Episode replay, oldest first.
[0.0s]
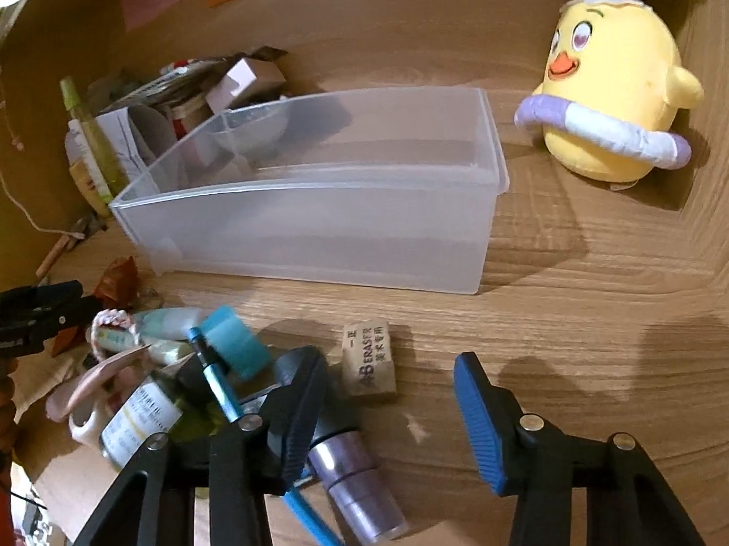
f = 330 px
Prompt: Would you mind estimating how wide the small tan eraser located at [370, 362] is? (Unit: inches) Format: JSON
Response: {"answer_in": 1.0}

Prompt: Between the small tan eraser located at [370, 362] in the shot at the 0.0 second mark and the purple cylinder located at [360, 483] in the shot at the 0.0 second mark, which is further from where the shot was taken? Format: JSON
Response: {"answer": "small tan eraser"}

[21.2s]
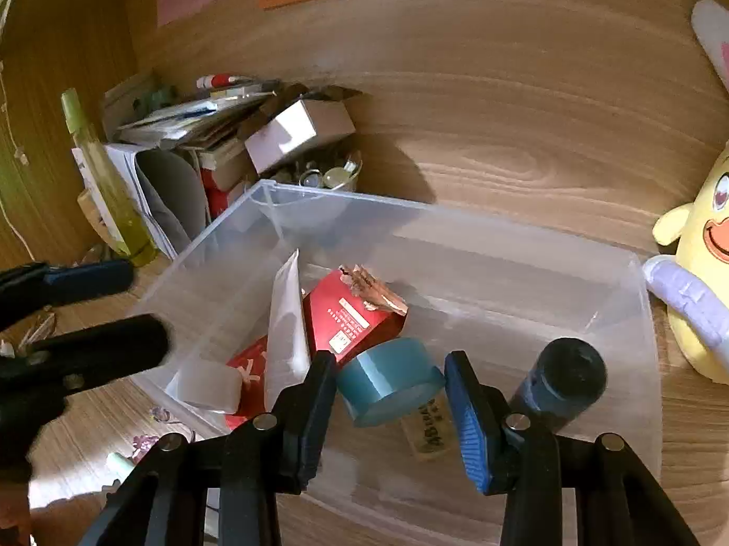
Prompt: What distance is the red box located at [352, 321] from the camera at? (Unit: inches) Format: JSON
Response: {"answer_in": 7.4}

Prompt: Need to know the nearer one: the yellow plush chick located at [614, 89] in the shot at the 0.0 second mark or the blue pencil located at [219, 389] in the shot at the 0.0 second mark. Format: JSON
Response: {"answer": "blue pencil"}

